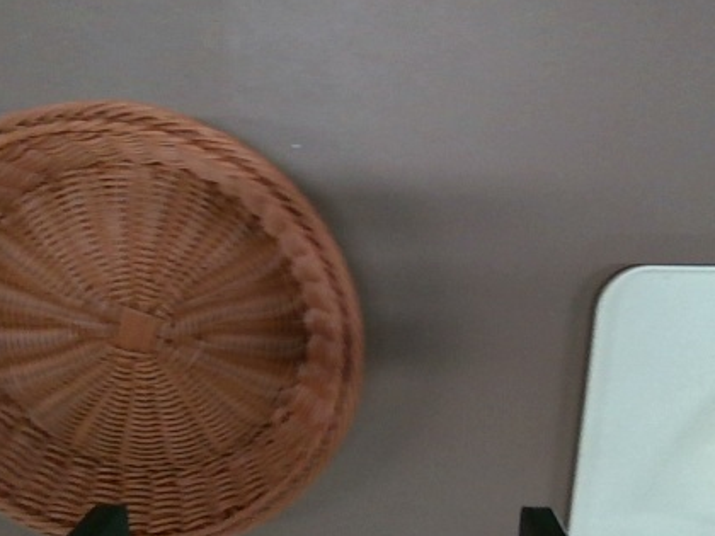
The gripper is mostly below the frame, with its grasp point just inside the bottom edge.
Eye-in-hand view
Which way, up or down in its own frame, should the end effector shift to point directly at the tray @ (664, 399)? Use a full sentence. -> In the gripper's frame, the vertical direction toward the tray @ (664, 399) is down.
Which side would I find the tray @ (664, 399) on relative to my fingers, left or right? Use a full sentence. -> To reach the tray @ (664, 399), the hand has to go right.
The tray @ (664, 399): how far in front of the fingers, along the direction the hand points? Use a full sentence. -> Depth-wise, along the approach, the tray @ (664, 399) lies in front of the fingers by 32.0 cm.
